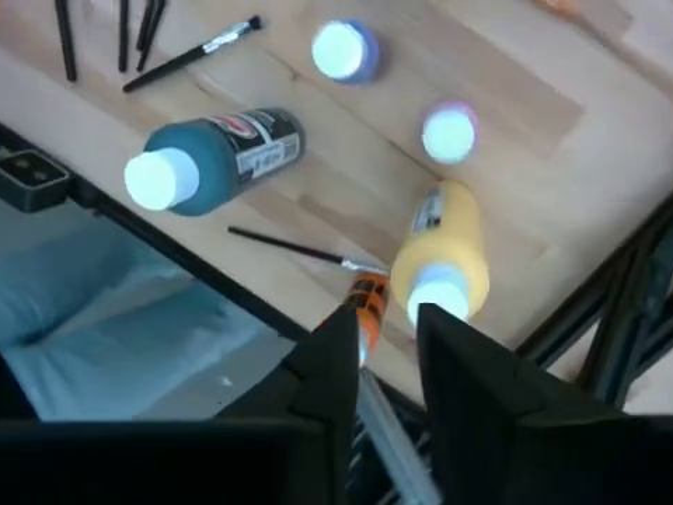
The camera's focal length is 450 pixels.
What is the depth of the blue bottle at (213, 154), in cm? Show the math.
True size ≈ 4.6 cm
Edges: (207, 118), (222, 204)
Apparent size = √((222 − 207)² + (204 − 118)²) = 87 px
Depth = focal length × true size / apparent size = 450 × 4.6 / 87 = 23.8 cm
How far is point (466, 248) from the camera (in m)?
0.223
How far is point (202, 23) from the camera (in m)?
0.339
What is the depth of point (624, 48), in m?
0.290
